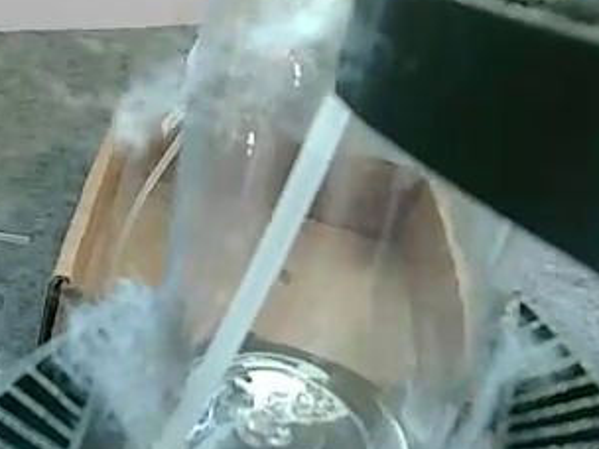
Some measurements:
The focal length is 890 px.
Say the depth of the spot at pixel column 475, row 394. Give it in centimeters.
11.2 centimeters

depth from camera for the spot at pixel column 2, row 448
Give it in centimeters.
10.0 centimeters

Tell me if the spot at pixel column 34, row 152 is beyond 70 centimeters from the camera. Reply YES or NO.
NO

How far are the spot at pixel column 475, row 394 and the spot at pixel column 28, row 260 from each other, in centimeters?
27.0 centimeters

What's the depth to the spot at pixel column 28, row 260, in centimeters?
34.9 centimeters

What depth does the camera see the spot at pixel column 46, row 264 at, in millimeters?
350 millimeters

